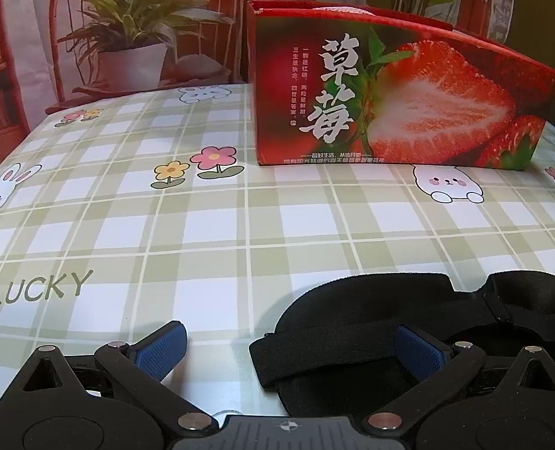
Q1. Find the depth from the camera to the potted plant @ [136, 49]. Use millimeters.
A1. The depth is 476 mm.

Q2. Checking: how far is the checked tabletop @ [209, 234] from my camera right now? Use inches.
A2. 8.2 in.

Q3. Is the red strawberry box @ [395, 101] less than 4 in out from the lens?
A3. no

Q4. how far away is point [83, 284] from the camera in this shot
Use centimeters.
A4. Maybe 17.4 cm.

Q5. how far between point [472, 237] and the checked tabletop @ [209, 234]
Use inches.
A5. That's roughly 7.4 in.

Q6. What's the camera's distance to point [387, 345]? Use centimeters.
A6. Point [387, 345] sits about 13.2 cm away.

